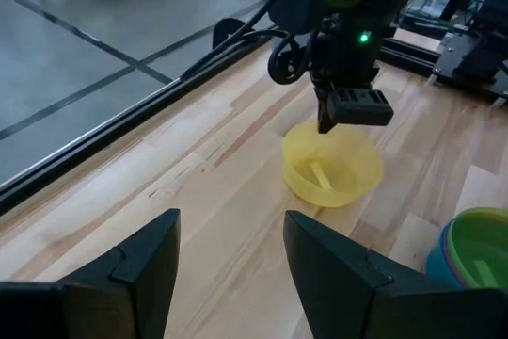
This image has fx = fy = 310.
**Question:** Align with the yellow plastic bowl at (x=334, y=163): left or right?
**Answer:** Hmm, right.

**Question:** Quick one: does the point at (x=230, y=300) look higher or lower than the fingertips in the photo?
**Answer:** The point at (x=230, y=300) is lower in the photo.

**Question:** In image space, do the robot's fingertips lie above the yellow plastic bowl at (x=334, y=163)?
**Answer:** No.

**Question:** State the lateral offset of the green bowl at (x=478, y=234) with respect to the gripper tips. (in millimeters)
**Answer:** Should be 250 millimetres to the right.

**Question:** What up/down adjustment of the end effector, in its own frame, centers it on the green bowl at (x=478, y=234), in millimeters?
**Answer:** Moving 101 millimetres down aligns it.

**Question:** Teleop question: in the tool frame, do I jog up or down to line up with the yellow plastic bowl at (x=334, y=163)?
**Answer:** The gripper should go down.

